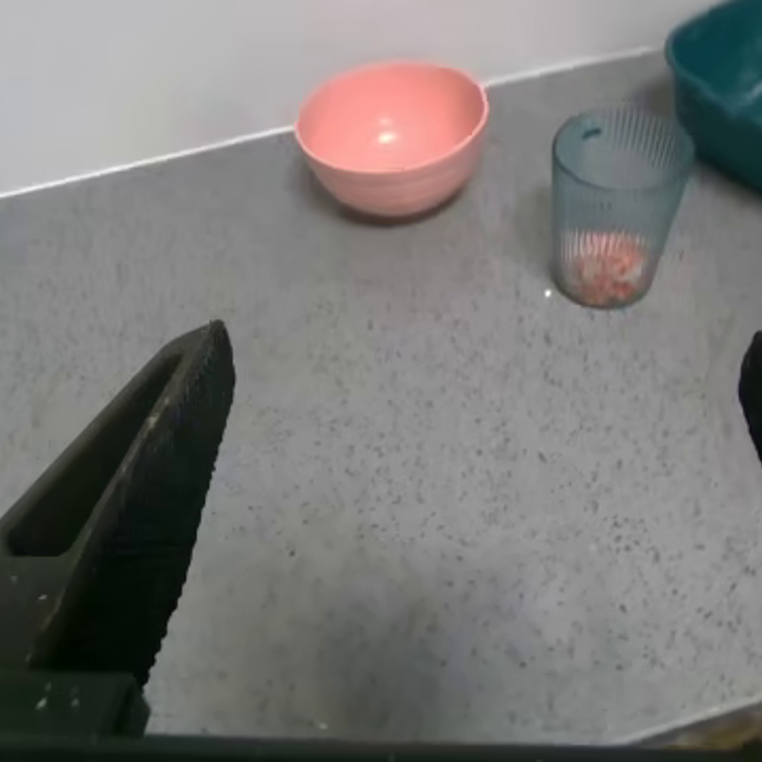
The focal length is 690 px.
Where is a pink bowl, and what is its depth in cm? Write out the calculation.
Location: (392, 117)
Edges: (297, 138), (481, 138)
Apparent size = 481 − 297 = 184 px
Real size ≈ 14.2 cm
Distance from the camera = focal length × real size ÷ apparent size = 690 × 14.2 ÷ 184 = 53.2 cm
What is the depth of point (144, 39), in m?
0.560
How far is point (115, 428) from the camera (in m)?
0.092
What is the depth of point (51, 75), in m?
0.561
